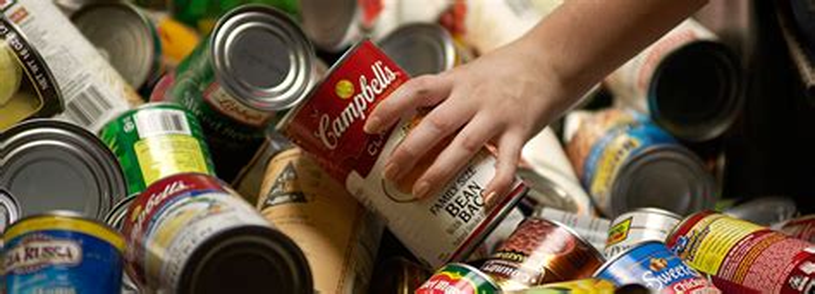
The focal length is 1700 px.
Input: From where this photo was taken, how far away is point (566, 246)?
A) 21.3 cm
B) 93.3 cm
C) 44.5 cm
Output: B) 93.3 cm
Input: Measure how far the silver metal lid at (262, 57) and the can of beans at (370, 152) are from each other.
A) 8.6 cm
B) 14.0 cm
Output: B) 14.0 cm
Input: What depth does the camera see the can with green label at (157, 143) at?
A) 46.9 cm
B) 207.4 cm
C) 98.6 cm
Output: C) 98.6 cm
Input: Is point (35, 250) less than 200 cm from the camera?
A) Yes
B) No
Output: A) Yes
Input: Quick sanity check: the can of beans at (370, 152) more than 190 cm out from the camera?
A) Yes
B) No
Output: B) No
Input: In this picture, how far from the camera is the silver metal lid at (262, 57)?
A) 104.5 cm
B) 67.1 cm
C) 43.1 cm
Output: A) 104.5 cm
